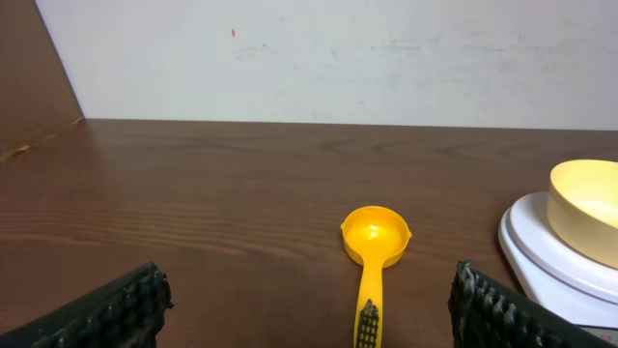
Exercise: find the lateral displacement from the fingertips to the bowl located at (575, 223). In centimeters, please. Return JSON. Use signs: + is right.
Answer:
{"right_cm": 22.0}
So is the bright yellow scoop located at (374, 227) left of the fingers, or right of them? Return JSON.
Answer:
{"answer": "right"}
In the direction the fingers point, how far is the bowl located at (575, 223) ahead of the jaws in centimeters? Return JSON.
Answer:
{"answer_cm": 14.3}
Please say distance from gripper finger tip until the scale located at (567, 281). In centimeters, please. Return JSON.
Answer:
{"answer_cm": 27.2}
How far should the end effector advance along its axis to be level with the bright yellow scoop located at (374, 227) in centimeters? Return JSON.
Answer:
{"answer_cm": 20.3}
